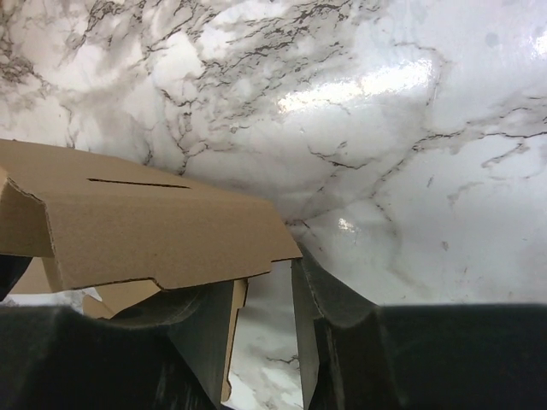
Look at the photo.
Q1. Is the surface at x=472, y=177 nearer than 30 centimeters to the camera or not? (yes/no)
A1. yes

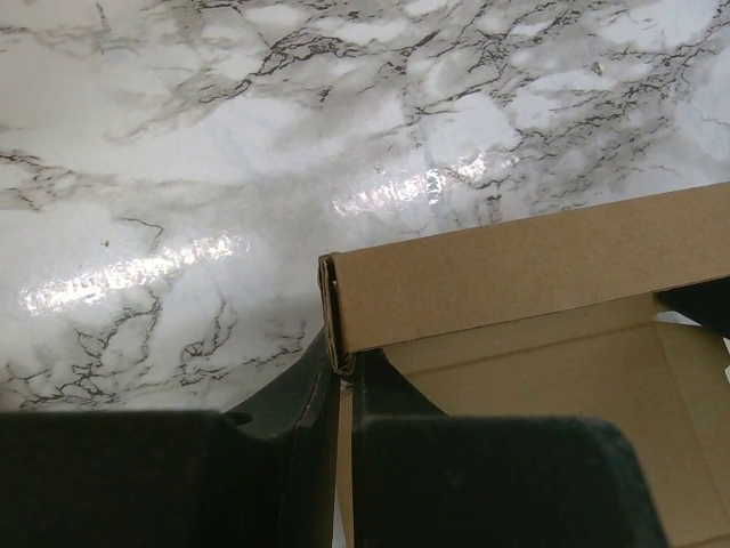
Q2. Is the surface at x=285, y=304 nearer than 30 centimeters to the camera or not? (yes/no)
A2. yes

